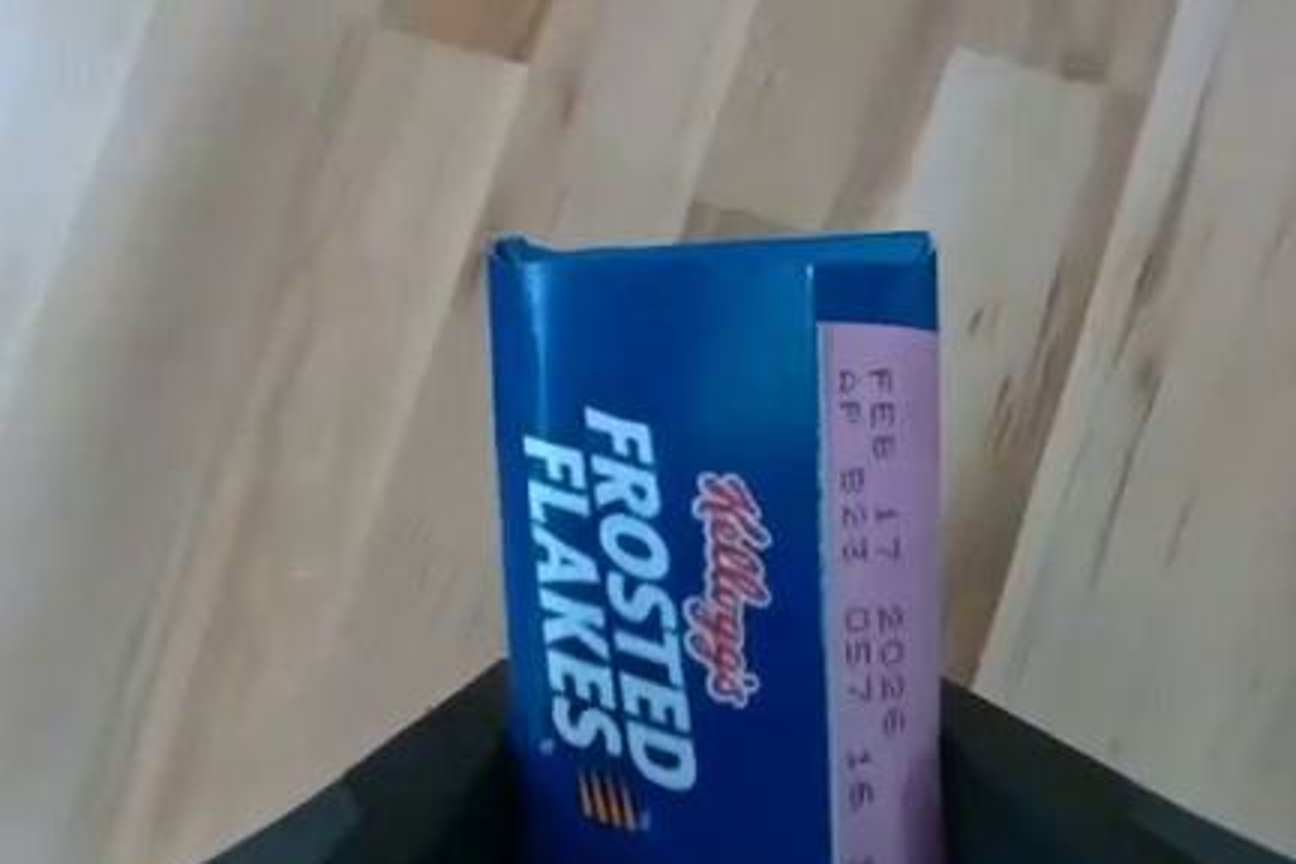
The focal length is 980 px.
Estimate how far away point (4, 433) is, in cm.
22.1
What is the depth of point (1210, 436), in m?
0.204
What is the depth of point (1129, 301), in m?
0.207
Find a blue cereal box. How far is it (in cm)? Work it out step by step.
Position in the image: (715, 370)
Opposite edges: (510, 628), (939, 621)
Size in the image = sqrt((939 - 510)**2 + (628 - 621)**2) = 429 px
Actual size ~ 3.6 cm
Depth = focal length * actual size / size in the image = 980 * 3.6 / 429 = 8.2 cm
